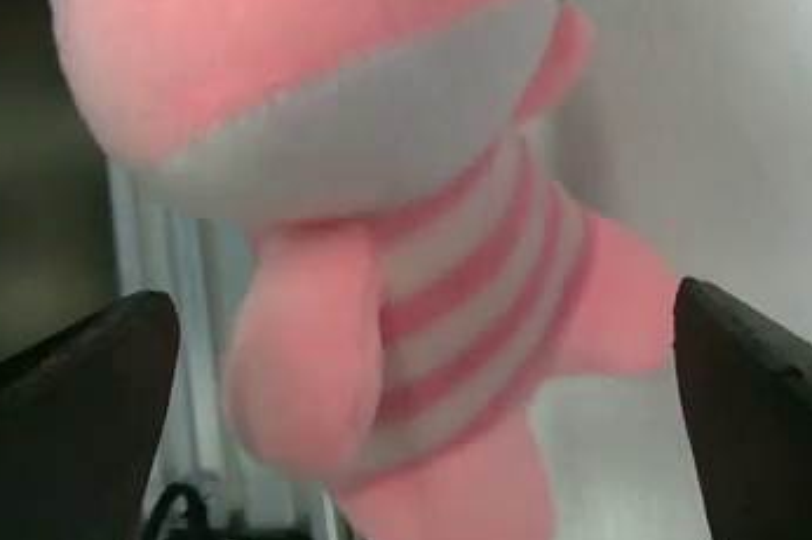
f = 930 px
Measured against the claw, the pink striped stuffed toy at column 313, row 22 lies left.
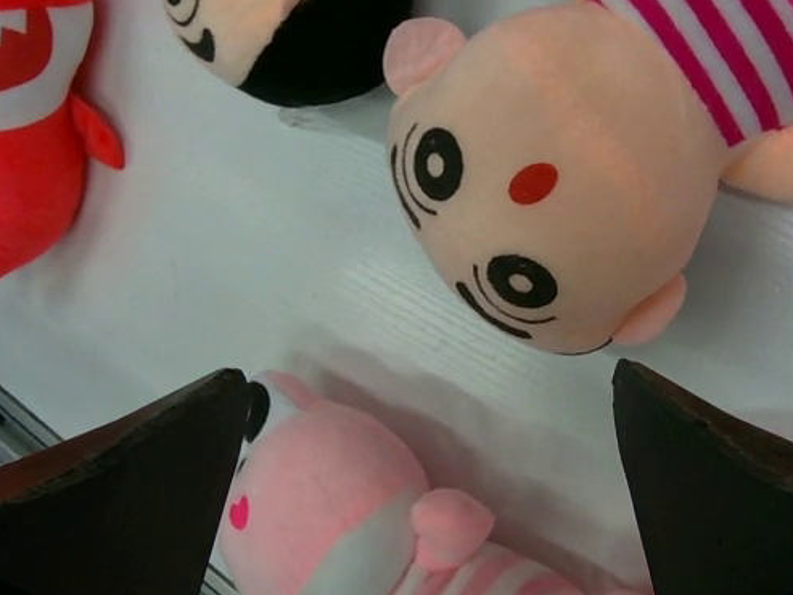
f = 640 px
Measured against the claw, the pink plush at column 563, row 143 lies right.
